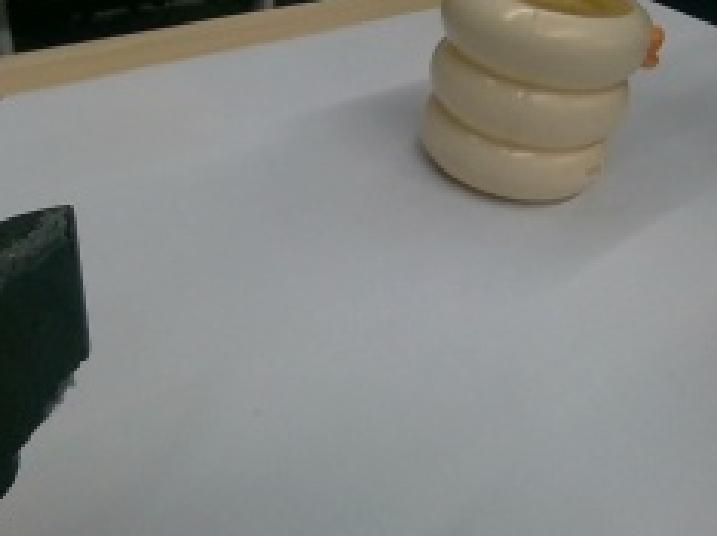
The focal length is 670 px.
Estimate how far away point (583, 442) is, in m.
0.23
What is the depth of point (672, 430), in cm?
24.0
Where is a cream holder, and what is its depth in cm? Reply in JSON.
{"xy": [540, 53], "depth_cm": 29.6}
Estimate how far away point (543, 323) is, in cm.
27.7
